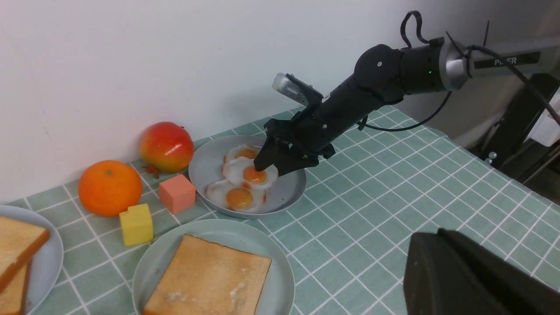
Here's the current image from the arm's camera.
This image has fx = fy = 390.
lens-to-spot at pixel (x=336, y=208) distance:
62.6 centimeters.
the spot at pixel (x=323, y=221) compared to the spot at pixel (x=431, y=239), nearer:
The spot at pixel (x=431, y=239).
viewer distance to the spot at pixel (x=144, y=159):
58.1 centimeters.
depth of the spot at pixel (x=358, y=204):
64.2 centimeters.
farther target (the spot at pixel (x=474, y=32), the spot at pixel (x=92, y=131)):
The spot at pixel (x=474, y=32).
